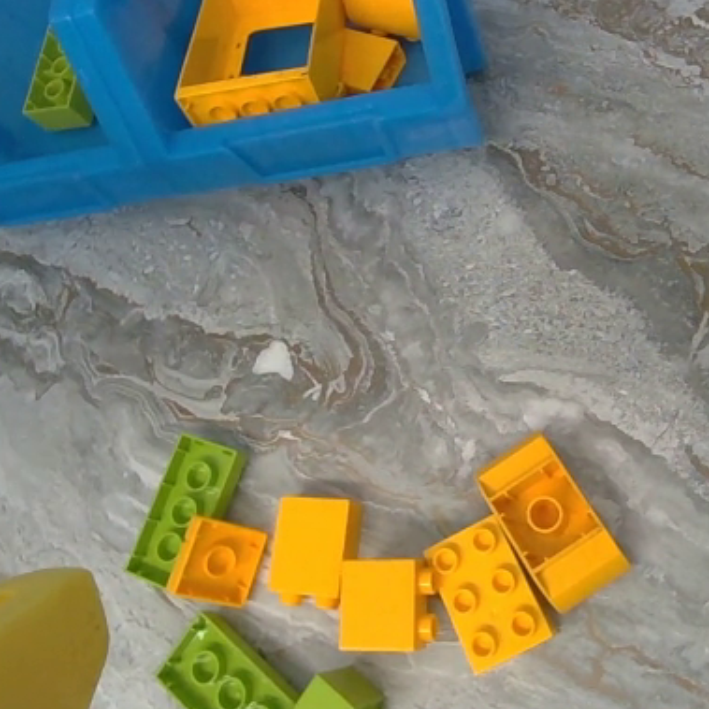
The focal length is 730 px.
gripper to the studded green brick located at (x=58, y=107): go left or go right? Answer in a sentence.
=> In the photo, the studded green brick located at (x=58, y=107) is found to the left of the gripper.
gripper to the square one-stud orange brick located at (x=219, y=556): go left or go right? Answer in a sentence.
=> In the photo, the square one-stud orange brick located at (x=219, y=556) is found to the left of the gripper.
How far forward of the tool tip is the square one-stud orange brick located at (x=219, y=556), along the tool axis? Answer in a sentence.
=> In the gripper's forward direction, the gap from the tips to the square one-stud orange brick located at (x=219, y=556) measures 163 mm.
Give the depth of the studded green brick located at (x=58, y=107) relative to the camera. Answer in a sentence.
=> The scene depth at the studded green brick located at (x=58, y=107) is 409 mm.
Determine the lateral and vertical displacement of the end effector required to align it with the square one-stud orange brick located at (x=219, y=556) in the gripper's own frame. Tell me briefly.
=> Move the gripper 98 mm left and 147 mm down.
